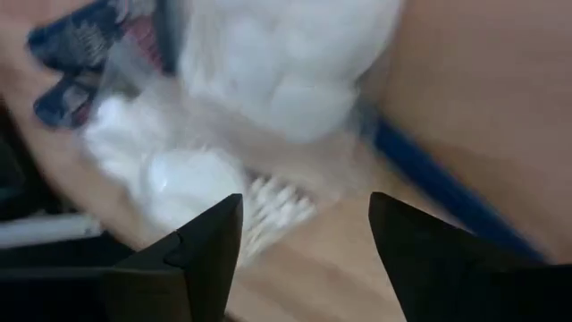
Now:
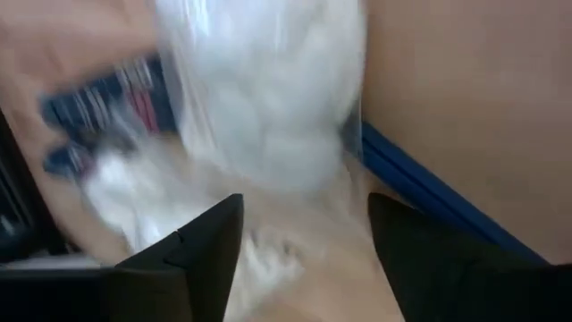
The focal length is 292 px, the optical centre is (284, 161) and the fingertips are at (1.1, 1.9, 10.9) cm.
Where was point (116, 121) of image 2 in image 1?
[118, 61]
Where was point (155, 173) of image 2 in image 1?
[161, 119]
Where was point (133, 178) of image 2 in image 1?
[138, 125]
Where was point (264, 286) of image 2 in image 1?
[277, 231]
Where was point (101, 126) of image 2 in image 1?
[100, 67]
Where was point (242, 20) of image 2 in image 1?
out of view
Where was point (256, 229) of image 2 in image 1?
[270, 172]
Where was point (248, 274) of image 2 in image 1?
[260, 220]
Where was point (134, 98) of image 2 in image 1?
[137, 33]
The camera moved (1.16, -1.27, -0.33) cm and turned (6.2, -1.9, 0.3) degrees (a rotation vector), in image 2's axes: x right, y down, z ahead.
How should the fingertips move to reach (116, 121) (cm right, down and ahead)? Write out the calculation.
In image 1: (118, 61)
Lens distortion: small
Without the rotation = (118, 61) rotated by (-6.2, 1.9, -0.3) degrees = (135, 97)
Parallax in y = 97 - 121 = -24 px
Pixels from centre = 97 - 161 = -64 px
Depth = (focal length · move down - pixels from centre · move ahead) / parallax = (292 · (-1.27) - (-64) · (-0.33)) / (-24) = (-370.84 - 21.12) / (-24) = -391.96 / (-24) = 16.3 cm
Right of the camera = (x - centre x) · depth / focal length = (116 - 284) · 16.3 / 292 = -9.4 cm
Down from the camera = (y - centre y) · depth / focal length = (121 - 161) · 16.3 / 292 = -2.2 cm
From the fingertips = (right, down, depth) - fingertips = (-9.4, -2.2, 16.3) - (1.1, 1.9, 10.9) = (-10.5, -4.1, 5.4) cm
If I closed now, would that point be between the fingertips? no
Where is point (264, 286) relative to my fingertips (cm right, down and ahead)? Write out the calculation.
In image 1: (277, 231)
Lens distortion: small
Without the rotation = (277, 231) rotated by (-6.2, 1.9, -0.3) degrees = (287, 265)
Parallax in x = 287 - 264 = 23 px
Pixels from centre = 287 - 284 = 3 px
Depth = (focal length · move right - pixels from centre · move ahead) / parallax = (292 · 1.16 - 3 · (-0.33)) / 23 = (338.72 - (-0.99)) / 23 = 339.71 / 23 = 14.8 cm
Right of the camera = (x - centre x) · depth / focal length = (264 - 284) · 14.8 / 292 = -1.0 cm
Down from the camera = (y - centre y) · depth / focal length = (286 - 161) · 14.8 / 292 = 6.3 cm
From the fingertips = (right, down, depth) - fingertips = (-1.0, 6.3, 14.8) - (1.1, 1.9, 10.9) = (-2.1, 4.4, 3.9) cm
If I closed now, would that point be between the fingertips? no
